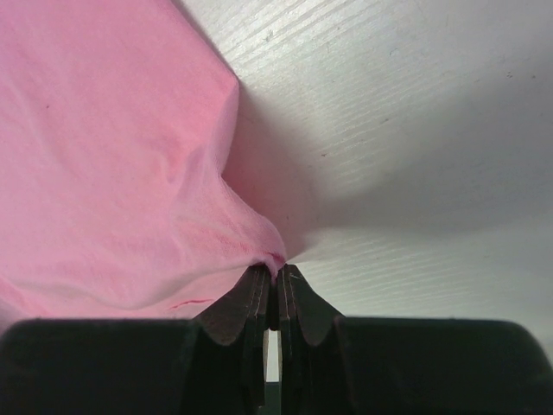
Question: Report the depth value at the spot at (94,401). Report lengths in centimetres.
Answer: It's about 2.7 centimeters away.

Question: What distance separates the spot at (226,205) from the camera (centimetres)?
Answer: Depth: 17.3 centimeters.

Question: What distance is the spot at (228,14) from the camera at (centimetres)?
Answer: Roughly 12.9 centimeters.

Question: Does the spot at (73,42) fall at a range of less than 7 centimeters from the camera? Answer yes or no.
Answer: No.

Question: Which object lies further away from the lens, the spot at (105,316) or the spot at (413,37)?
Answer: It would be the spot at (105,316).

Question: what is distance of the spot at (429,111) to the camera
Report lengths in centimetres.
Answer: I'd estimate 12.2 centimeters.

